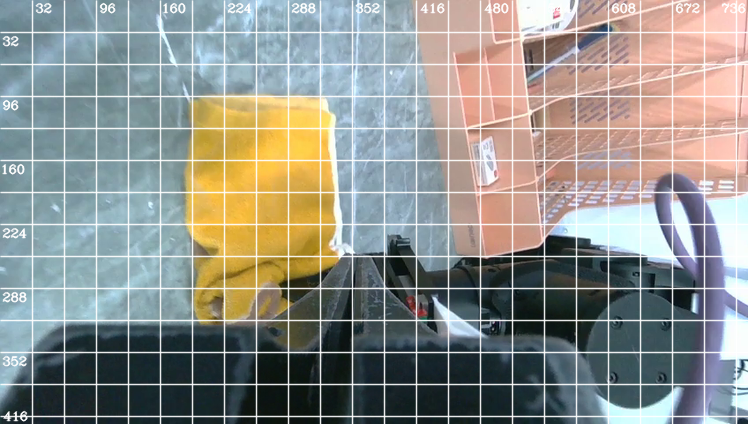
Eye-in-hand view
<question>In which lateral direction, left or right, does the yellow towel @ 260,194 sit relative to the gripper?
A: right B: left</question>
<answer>B</answer>
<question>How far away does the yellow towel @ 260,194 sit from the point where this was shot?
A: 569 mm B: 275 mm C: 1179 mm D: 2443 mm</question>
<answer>B</answer>
